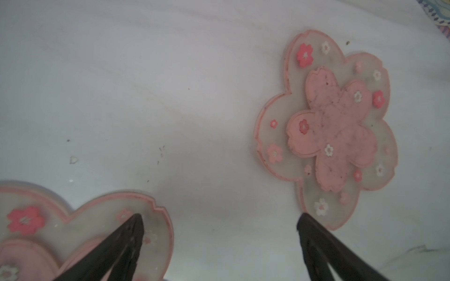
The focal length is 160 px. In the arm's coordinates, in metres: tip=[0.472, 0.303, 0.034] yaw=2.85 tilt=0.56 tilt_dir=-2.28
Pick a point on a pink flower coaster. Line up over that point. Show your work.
Pink flower coaster: at (331, 135)
Going straight down, the gripper lands at: (210, 210)
Offset right in the image ≈ 0.106 m
Offset up in the image ≈ 0.051 m
Image right, in the arm's axes = (cos(yaw), sin(yaw)) = (cos(2.85), sin(2.85)) = (-0.958, 0.287)
Image up, in the arm's axes = (-sin(yaw), cos(yaw)) = (-0.287, -0.958)
Move = offset right × image right + offset up × image up = 0.106 × (-0.958, 0.287) + 0.051 × (-0.287, -0.958) = (-0.116, -0.018) m
Goal = tip + move = (0.472, 0.303) + (-0.116, -0.018) = (0.356, 0.285) m
Distance to move = √((-0.116)² + (-0.018)²) = 0.117 m
Lined up to begin with (within 0.02 m)? 0.117 ≥ 0.02, so no
